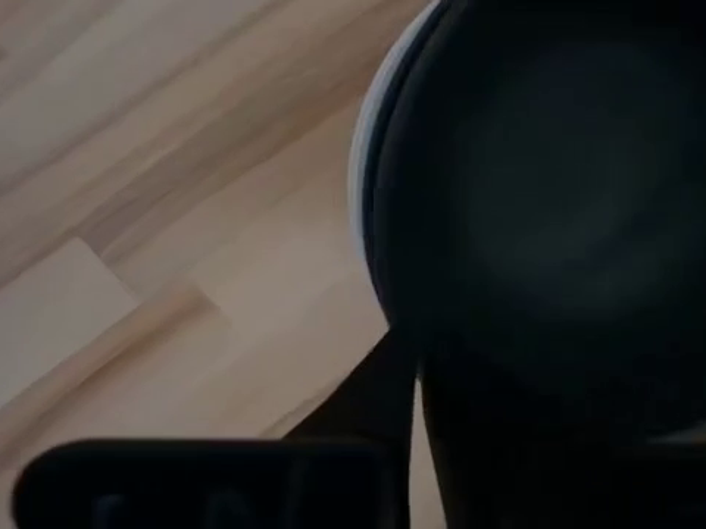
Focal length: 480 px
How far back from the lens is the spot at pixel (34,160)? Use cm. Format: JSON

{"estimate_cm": 20.7}

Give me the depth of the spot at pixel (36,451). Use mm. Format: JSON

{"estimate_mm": 243}

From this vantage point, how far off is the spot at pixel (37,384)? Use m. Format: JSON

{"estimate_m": 0.233}

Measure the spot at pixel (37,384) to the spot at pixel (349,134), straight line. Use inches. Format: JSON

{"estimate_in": 7.5}

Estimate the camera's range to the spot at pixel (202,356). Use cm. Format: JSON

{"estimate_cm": 23.9}

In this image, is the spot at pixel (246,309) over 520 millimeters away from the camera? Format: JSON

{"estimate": false}

